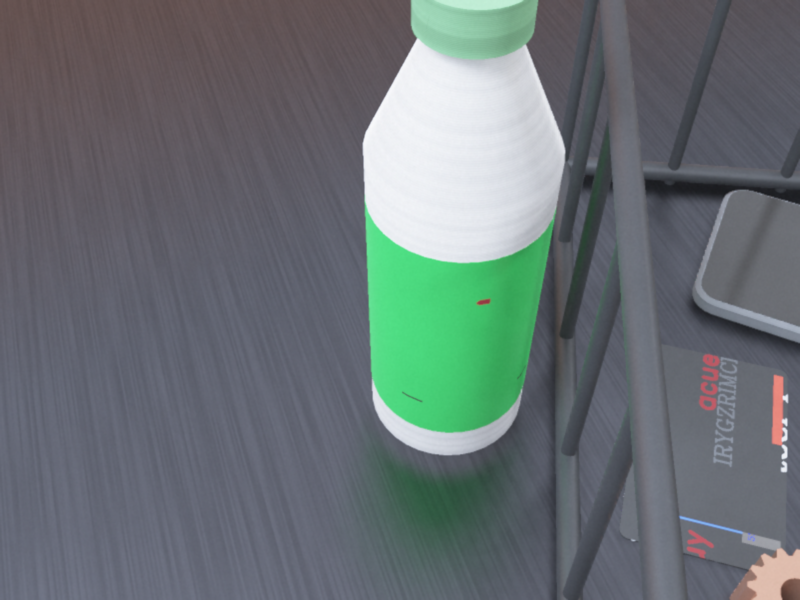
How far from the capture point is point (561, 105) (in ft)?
1.483

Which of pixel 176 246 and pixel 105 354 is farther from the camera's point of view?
pixel 176 246

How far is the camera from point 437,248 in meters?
0.242

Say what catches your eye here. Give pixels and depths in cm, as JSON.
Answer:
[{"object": "card", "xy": [724, 457], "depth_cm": 32.1}]

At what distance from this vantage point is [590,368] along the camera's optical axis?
273 millimetres

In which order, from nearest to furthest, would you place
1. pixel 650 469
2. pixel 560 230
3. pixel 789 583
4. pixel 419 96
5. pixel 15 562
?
pixel 650 469
pixel 419 96
pixel 789 583
pixel 15 562
pixel 560 230

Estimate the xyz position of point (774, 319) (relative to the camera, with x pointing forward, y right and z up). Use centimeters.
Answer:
(35.3, 14.7, -0.8)

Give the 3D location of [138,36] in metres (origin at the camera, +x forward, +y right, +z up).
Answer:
(0.490, -0.142, 0.144)

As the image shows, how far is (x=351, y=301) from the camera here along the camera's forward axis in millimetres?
369

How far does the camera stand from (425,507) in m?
0.309

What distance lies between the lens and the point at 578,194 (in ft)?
1.171

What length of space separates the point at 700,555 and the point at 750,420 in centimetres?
6.0

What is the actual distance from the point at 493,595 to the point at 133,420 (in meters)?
0.144

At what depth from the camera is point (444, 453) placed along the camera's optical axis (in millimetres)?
322

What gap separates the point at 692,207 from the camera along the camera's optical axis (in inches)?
15.94

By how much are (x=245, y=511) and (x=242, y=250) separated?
124mm

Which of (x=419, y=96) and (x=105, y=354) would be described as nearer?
(x=419, y=96)
